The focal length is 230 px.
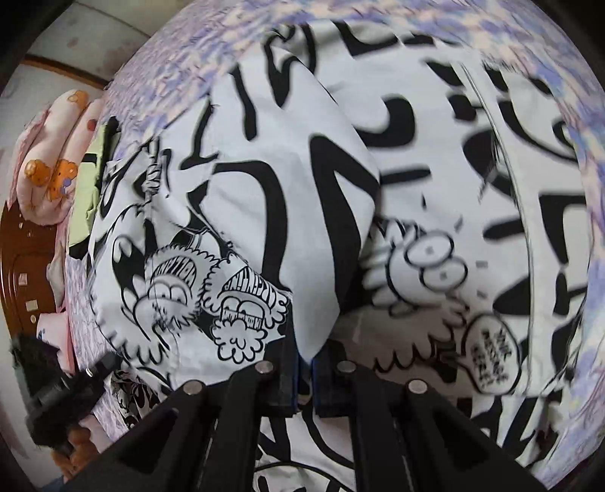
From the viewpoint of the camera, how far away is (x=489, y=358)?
98 mm

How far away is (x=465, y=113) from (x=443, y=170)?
1.92 inches

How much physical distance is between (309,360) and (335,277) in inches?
1.75

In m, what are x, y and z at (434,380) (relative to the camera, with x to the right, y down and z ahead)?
(0.080, 0.073, 0.111)

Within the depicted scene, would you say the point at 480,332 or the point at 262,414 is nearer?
the point at 262,414

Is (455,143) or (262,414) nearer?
(262,414)

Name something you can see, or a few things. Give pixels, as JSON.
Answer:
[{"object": "large white garment", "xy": [264, 212]}, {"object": "pale green cloth", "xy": [89, 189]}, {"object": "pink pillow", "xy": [56, 151]}, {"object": "lilac floral bedspread", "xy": [578, 113]}]

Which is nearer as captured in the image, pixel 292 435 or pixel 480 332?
pixel 480 332

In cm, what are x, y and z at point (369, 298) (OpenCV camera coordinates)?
(4.0, 2.3, 13.3)

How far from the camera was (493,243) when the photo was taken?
0.101 meters

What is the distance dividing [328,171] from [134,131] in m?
0.438

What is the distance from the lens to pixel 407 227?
0.127 m

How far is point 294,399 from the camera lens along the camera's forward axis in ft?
0.233

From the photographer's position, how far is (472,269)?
10.7 centimetres

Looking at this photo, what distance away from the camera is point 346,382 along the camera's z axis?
7.6 centimetres

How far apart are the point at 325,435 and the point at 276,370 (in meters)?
0.104

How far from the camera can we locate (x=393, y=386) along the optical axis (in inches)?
2.80

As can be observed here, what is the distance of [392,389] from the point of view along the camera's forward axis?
70 mm
